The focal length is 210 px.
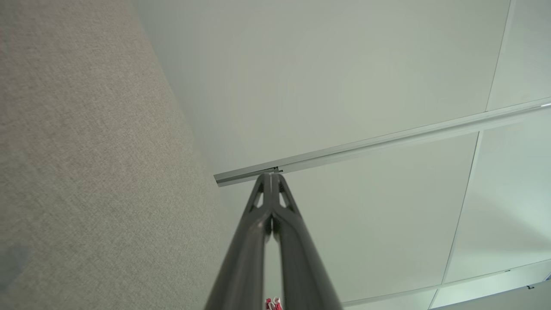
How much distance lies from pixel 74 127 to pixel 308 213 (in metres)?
0.85

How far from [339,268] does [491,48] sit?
109.9 centimetres

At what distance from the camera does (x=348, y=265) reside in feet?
3.67

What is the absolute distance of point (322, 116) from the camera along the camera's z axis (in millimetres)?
705

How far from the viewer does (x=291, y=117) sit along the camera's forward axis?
2.294ft

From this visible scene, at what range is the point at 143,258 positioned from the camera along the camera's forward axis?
0.20 metres

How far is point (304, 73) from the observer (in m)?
0.63

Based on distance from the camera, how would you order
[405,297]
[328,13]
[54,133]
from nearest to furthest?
[54,133] < [328,13] < [405,297]

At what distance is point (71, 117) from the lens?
6.60 inches

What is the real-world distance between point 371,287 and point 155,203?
141.7 centimetres

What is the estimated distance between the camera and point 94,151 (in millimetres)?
181

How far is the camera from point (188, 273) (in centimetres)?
26.8

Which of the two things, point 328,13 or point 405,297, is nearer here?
point 328,13

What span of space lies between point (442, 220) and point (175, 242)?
1.19 meters

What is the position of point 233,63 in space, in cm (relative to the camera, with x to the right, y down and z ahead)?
(-12.0, -28.9, 60.1)

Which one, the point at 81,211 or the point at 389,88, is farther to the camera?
the point at 389,88

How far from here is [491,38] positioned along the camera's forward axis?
1.917 feet

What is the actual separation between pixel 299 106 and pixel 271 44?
0.20 m

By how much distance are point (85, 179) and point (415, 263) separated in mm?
1455

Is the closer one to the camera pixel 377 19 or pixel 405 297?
pixel 377 19

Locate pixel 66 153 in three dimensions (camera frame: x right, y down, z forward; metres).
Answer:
(-0.160, -0.008, 0.157)

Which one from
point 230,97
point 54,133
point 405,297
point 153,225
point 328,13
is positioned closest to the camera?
point 54,133

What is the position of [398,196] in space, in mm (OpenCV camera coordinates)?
(532, 140, 898)
